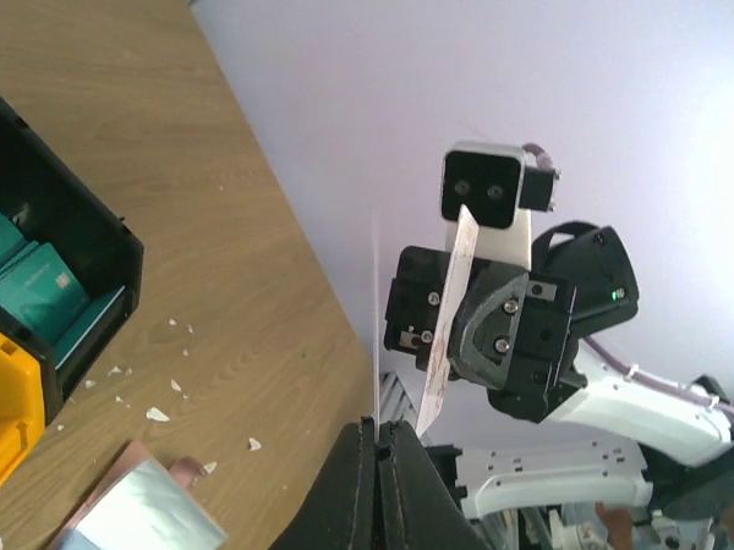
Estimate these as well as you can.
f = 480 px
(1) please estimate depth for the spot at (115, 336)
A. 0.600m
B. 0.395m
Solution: B.
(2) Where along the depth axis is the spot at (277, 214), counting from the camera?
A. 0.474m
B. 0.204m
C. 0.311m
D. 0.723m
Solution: D.
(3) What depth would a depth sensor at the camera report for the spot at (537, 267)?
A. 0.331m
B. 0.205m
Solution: A.
